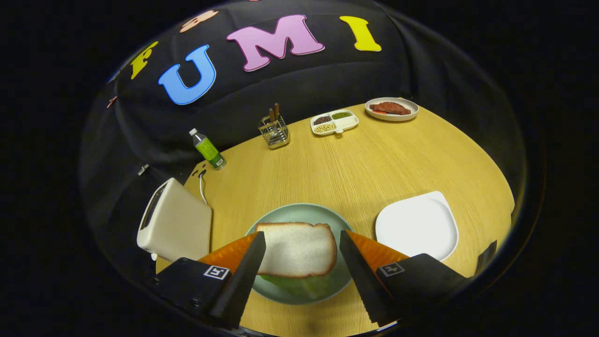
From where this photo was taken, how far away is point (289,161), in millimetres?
424
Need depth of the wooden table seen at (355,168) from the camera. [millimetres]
319
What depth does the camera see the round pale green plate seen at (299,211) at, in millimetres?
262
